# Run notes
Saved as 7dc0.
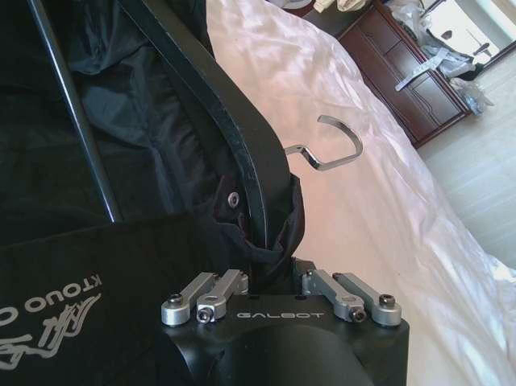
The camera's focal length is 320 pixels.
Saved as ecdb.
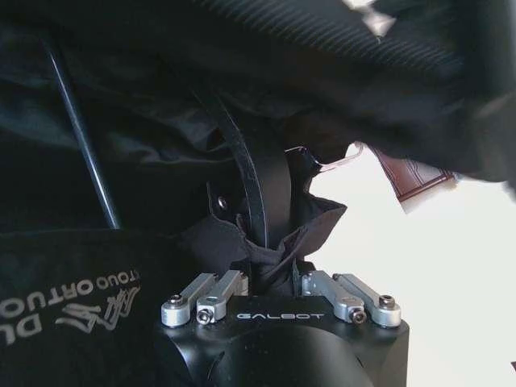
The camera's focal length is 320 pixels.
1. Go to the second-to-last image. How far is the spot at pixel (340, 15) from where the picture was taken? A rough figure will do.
2.5 metres
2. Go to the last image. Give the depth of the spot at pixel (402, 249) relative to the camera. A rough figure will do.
0.9 metres
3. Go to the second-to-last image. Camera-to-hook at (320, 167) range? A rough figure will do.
0.4 metres
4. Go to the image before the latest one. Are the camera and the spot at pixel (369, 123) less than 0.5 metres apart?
no
